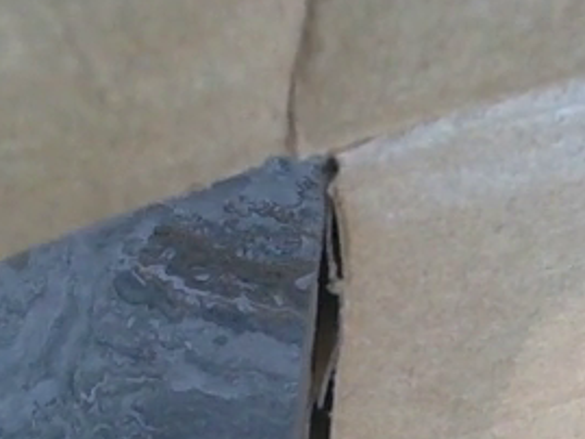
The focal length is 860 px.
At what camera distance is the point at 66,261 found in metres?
0.30

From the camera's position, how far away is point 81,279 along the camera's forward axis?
0.30 m

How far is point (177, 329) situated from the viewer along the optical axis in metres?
0.29

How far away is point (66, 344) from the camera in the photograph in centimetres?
28.7

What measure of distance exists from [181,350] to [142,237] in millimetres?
48

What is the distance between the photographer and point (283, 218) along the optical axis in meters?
0.32

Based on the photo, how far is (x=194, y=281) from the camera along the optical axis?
0.995ft

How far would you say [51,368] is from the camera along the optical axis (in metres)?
0.28

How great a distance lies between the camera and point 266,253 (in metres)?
0.31

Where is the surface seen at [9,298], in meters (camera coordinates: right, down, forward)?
(-0.099, 0.028, 0.295)

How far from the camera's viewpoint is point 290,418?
0.908 ft

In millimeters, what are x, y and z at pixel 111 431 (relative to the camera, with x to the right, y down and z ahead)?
(-59, 69, 270)

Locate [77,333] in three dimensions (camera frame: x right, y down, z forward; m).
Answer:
(-0.074, 0.039, 0.289)
